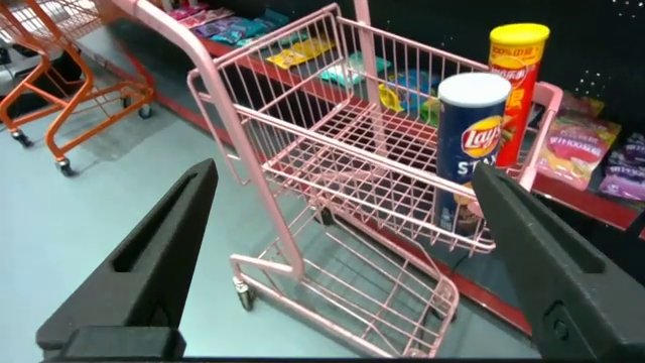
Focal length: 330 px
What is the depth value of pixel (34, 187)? About 155.2 cm.
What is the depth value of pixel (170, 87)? About 191.5 cm.
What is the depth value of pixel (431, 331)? About 92.2 cm.
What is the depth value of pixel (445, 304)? About 91.1 cm.
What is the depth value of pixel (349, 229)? About 115.6 cm.
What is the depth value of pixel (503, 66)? About 44.0 cm.
